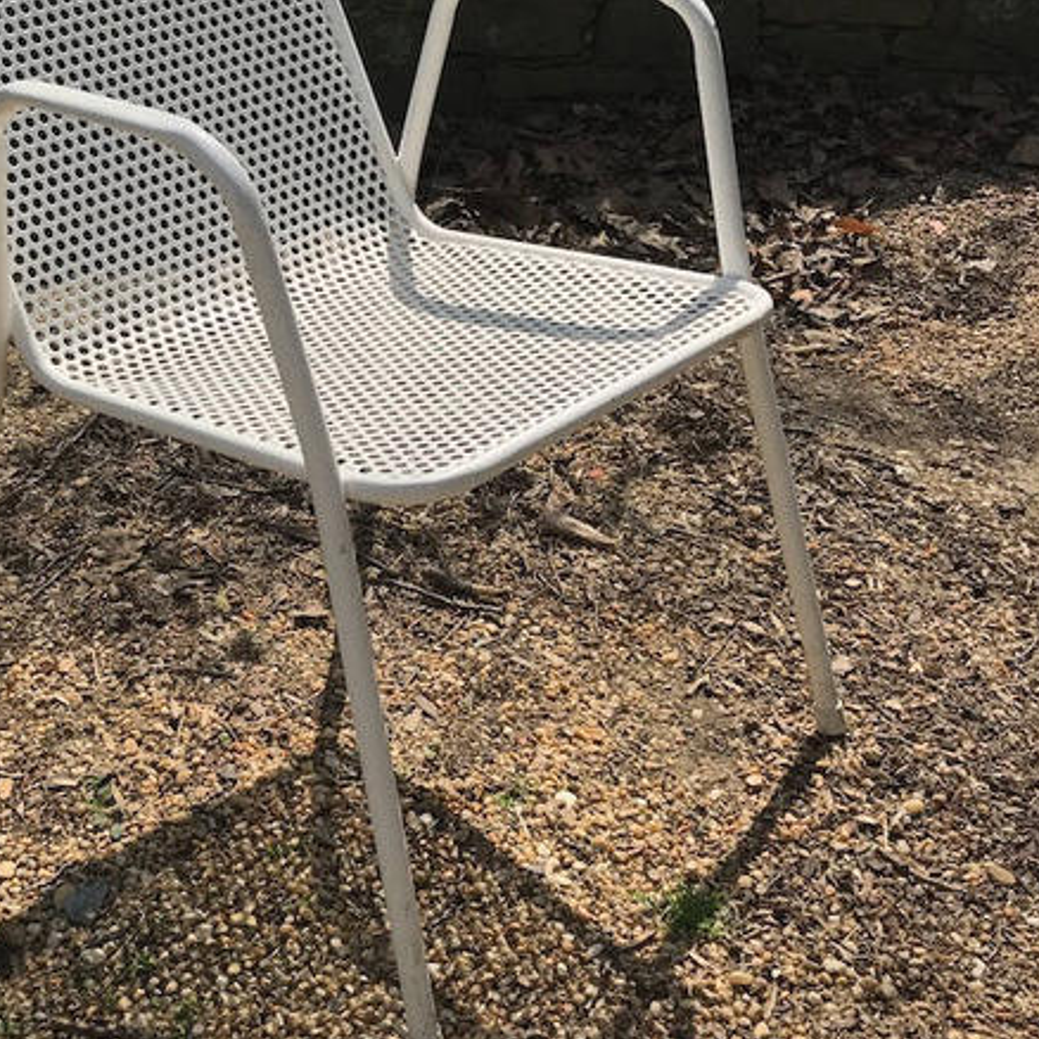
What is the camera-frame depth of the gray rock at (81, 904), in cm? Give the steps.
Edge pixels: (52, 898), (108, 898)
True span across the view ≈ 6.4 cm
Span in the image = 108 - 52 = 56 px
Focal length ≈ 1610 px
Depth = focal length * true span / span in the image = 1610 * 6.4 / 56 = 184.0 cm
